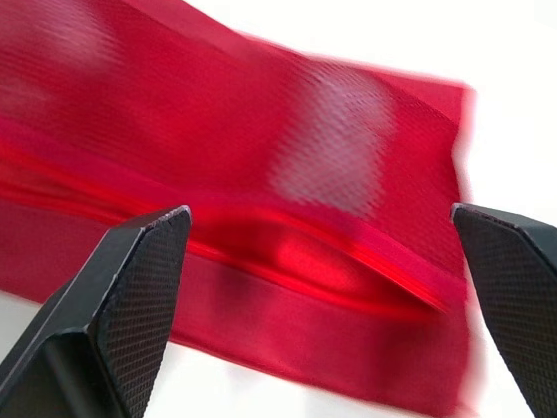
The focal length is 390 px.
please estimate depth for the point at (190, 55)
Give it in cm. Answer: 17.3 cm
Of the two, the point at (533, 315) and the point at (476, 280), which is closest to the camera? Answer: the point at (533, 315)
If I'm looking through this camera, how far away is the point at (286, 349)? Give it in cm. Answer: 13.9 cm
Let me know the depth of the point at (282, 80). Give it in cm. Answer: 16.8 cm
